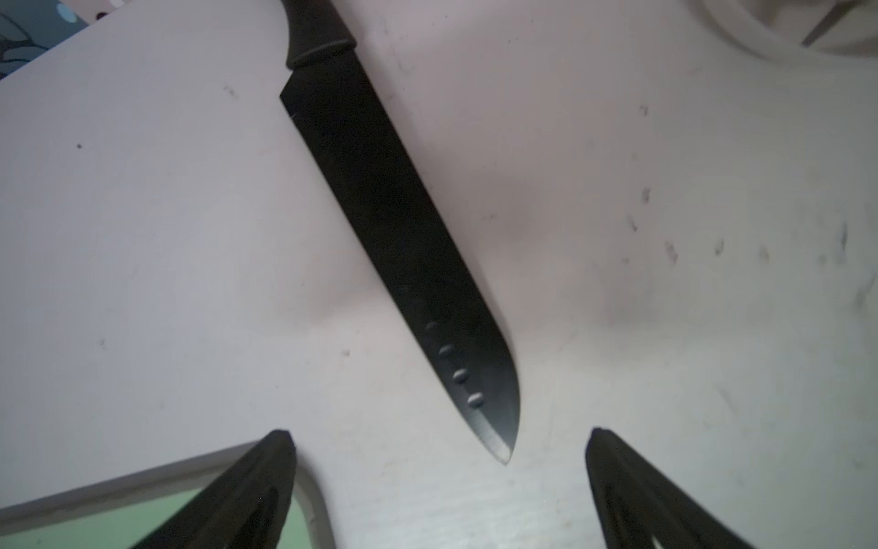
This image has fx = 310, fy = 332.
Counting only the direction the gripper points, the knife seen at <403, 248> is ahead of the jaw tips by 0.07 m.
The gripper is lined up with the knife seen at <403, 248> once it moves 0.02 m left and 0.03 m up.
